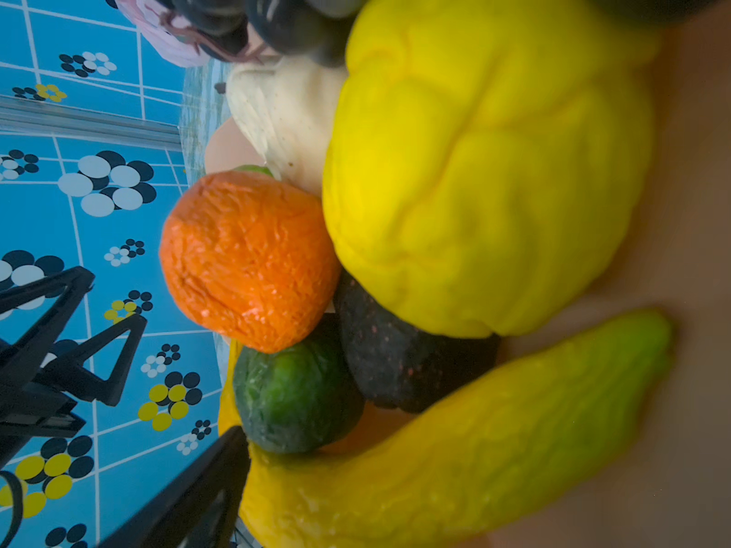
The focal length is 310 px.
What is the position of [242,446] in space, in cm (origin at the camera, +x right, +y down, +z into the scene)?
(-3.7, 4.9, 9.6)

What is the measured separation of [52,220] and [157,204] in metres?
0.165

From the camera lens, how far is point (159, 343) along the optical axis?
61.4 cm

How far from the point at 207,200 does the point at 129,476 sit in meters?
0.658

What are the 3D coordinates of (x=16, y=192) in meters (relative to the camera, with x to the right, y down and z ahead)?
(-0.623, -0.136, 0.576)

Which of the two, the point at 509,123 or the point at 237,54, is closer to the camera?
the point at 509,123

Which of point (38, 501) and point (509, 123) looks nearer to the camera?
point (509, 123)

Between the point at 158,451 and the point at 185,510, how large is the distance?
638 mm

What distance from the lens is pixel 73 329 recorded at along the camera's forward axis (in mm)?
561

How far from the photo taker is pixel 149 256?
65.1cm

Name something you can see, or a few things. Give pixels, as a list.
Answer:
- yellow toy banana (470,451)

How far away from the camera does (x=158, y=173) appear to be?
703 millimetres

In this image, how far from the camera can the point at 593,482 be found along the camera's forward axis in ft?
0.262

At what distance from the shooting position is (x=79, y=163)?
2.086 ft

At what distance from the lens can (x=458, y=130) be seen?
4.8cm

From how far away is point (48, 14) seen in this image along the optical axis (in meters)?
0.487

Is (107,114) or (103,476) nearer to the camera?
(103,476)

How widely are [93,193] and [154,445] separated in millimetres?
471
